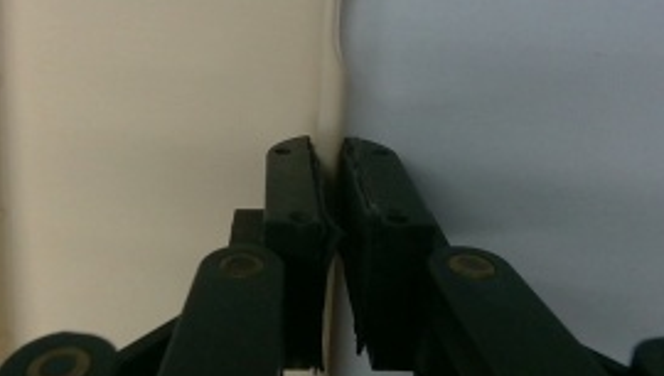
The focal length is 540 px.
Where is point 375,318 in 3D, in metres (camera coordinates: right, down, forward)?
(0.006, 0.018, 0.075)

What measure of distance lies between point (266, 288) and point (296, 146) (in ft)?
0.104

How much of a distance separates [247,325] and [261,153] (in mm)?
41

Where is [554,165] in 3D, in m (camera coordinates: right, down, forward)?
(0.041, -0.004, 0.105)

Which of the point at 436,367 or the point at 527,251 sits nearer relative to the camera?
the point at 436,367

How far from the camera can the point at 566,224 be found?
0.351 ft

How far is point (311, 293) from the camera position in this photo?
74 mm

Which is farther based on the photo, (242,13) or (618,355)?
(618,355)

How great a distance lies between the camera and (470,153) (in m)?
0.106

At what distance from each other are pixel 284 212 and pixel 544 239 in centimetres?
5.9

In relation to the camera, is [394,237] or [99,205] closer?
[394,237]

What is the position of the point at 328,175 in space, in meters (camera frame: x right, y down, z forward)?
(-0.001, -0.002, 0.093)

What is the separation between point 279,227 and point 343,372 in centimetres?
5.1

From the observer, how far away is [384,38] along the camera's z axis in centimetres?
10.2

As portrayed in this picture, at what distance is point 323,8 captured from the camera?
0.334 feet

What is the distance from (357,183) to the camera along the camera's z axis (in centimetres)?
8.1

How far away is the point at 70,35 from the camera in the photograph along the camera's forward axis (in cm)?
9.2

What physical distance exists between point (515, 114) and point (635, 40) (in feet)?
0.077

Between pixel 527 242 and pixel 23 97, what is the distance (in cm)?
10.2

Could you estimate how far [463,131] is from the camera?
105 mm

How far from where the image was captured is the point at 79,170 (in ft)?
0.325
